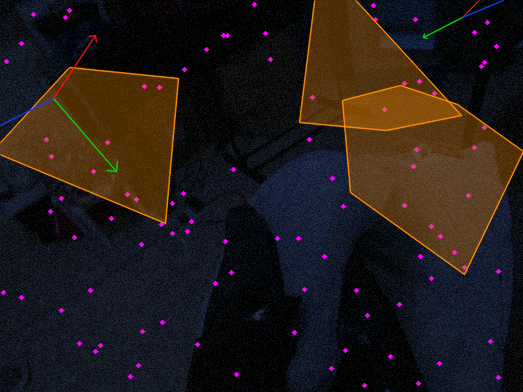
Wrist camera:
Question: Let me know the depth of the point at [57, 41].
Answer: 1.296 m

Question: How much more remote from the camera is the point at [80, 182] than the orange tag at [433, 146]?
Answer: 1.025 m

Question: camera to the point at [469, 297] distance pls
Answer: 0.102 m

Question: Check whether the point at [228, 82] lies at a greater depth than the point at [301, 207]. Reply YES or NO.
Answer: YES

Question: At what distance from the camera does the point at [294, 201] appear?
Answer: 0.069 m

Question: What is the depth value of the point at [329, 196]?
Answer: 0.064 m

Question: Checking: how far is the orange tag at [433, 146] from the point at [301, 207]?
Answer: 0.160 m

